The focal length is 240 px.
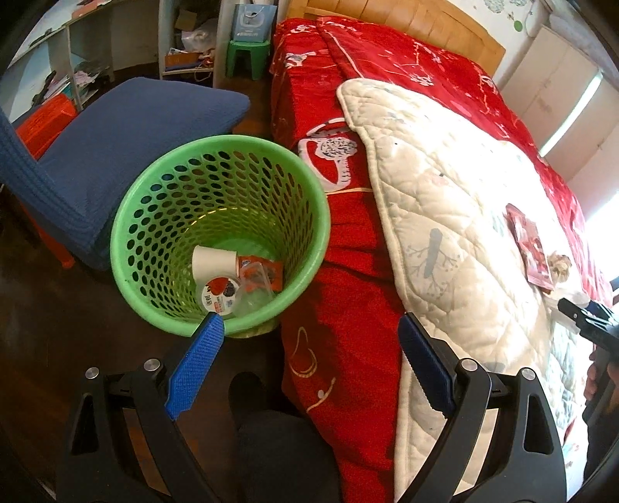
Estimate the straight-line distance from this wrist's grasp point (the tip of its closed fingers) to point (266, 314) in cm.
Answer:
9.3

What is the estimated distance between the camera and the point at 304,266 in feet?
0.778

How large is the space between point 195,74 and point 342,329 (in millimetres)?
1503

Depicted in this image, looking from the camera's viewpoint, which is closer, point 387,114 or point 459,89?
point 387,114

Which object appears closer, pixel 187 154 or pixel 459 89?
pixel 187 154

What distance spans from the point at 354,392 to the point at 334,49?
88.7 centimetres

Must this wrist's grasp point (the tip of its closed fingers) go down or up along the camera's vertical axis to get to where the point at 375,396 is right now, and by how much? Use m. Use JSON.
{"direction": "down", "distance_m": 0.092}

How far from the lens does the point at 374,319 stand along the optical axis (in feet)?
0.701

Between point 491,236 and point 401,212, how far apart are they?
109 mm

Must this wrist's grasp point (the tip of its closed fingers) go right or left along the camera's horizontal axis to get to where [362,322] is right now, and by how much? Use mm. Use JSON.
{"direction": "right", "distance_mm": 49}

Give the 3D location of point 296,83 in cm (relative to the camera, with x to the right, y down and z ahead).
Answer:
(-3.6, -40.5, 48.0)

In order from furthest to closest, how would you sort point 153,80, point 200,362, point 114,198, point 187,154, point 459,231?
point 153,80 > point 187,154 > point 114,198 > point 459,231 > point 200,362

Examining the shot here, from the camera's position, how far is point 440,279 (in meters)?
0.182

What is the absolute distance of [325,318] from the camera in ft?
0.772

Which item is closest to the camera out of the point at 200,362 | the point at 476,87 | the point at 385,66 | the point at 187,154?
the point at 200,362

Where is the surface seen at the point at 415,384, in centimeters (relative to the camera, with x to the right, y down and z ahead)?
(8.5, 11.0, 15.9)

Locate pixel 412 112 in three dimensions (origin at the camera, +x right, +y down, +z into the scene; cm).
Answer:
(17.3, -23.5, 33.3)

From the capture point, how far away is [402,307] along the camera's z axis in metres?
0.209

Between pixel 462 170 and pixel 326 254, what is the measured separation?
0.221 m

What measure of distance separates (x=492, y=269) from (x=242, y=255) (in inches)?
17.25

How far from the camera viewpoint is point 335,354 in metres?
0.212

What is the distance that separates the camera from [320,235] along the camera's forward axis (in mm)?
252

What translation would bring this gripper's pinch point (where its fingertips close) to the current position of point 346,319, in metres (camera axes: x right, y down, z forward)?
(0.034, 0.032, 0.093)

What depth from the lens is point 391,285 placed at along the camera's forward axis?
0.222 meters

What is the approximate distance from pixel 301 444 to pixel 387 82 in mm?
655

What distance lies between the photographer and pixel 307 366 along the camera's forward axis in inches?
10.70

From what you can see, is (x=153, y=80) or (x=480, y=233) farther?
(x=153, y=80)
